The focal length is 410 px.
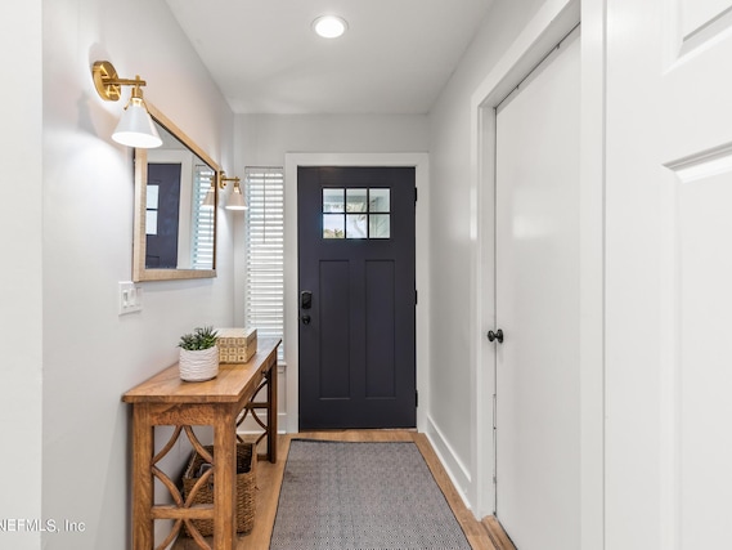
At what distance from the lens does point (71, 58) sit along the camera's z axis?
1.12 m

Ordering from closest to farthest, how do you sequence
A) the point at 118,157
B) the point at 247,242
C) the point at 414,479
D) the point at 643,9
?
1. the point at 643,9
2. the point at 118,157
3. the point at 414,479
4. the point at 247,242

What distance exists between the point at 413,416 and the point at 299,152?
2174mm

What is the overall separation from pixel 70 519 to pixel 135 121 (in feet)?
3.80

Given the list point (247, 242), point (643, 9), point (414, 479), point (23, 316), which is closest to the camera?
point (643, 9)

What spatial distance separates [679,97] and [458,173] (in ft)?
5.34

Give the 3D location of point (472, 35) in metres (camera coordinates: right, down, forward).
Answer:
(0.54, -1.22, 2.08)

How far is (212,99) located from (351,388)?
86.4 inches

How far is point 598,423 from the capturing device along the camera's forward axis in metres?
1.02

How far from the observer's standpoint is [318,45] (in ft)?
7.03

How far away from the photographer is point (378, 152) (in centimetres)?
307

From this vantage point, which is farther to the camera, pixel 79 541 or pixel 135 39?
pixel 135 39

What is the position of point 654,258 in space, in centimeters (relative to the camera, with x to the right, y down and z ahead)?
(53, -3, 76)

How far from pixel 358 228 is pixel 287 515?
74.9 inches

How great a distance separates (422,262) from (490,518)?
1.69 m

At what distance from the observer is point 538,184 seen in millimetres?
1539

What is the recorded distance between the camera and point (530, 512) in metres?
1.61

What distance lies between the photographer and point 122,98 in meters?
1.43

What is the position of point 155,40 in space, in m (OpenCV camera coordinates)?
(-0.89, -0.99, 1.68)

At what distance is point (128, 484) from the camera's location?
4.65 ft

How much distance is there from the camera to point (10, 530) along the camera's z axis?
3.26ft

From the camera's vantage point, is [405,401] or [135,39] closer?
[135,39]

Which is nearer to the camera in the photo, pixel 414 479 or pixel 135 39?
pixel 135 39
